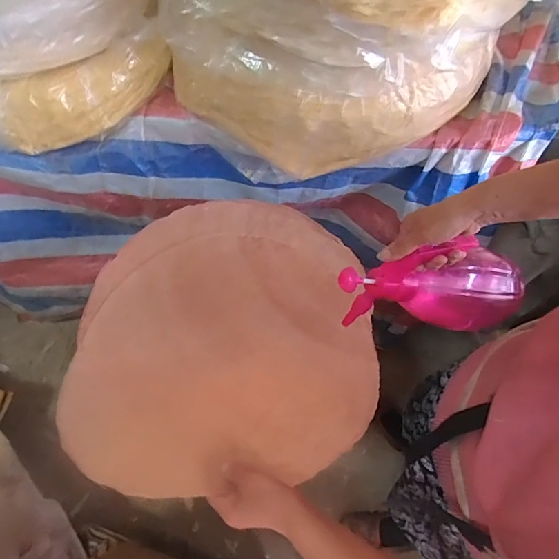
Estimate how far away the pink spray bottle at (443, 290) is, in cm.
55.0
